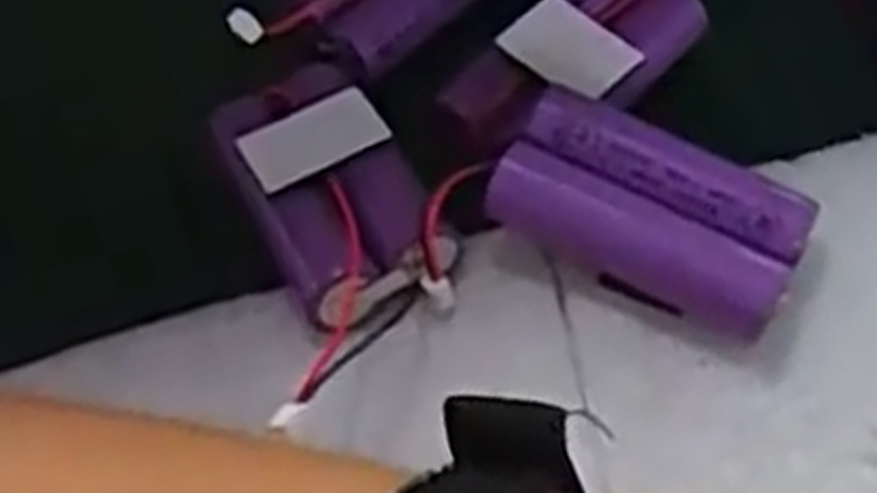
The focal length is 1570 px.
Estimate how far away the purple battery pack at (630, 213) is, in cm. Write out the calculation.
Opposite edges: (503, 148), (793, 277)
Physical size ≈ 6.9 cm
Size in the image = sqrt((793 - 503)^2 + (277 - 148)^2) = 317 px
Depth = focal length * physical size / size in the image = 1570 * 6.9 / 317 = 34.2 cm
